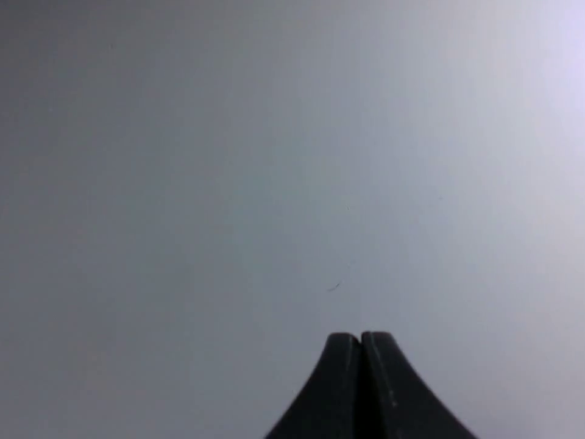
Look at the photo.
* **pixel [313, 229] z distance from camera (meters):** 0.420
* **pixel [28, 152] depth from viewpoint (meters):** 0.427
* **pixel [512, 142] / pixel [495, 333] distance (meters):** 0.156
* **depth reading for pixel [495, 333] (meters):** 0.406
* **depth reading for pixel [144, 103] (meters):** 0.437
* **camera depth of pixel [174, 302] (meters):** 0.406
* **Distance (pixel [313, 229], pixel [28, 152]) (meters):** 0.216
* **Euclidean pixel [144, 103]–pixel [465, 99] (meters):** 0.254
